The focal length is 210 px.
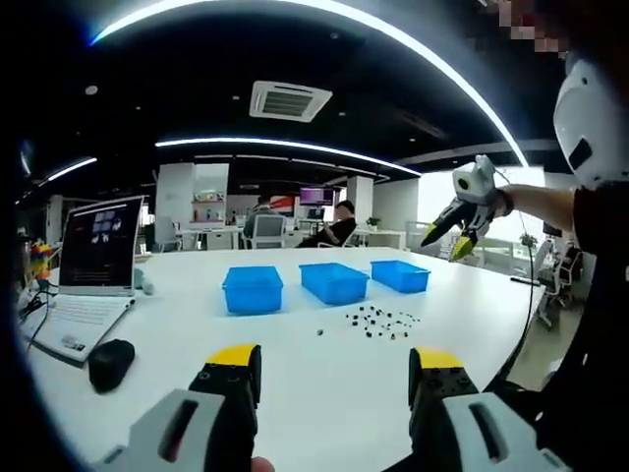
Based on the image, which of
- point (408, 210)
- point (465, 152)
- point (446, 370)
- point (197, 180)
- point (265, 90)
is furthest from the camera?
point (408, 210)

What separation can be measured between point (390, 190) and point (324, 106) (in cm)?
324.1

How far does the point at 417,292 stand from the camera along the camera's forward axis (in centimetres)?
52.6

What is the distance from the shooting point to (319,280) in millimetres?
457

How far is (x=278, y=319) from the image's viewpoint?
355mm

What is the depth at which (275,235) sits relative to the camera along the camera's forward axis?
282.6cm

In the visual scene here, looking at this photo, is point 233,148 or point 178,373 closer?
point 178,373

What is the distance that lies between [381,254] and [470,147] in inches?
138.37

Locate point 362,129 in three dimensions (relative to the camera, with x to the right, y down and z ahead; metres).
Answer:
(0.552, -2.104, 2.999)

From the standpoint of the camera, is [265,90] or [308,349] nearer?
[308,349]

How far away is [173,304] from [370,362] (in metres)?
0.406

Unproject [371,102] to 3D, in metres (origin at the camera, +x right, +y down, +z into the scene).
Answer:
(0.555, -2.020, 2.179)

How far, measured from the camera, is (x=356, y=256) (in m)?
1.078

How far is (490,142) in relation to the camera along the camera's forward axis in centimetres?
242.8

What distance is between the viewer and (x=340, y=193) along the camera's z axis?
5.271m

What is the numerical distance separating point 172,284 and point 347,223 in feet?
6.528

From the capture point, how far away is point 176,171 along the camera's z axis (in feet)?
12.392
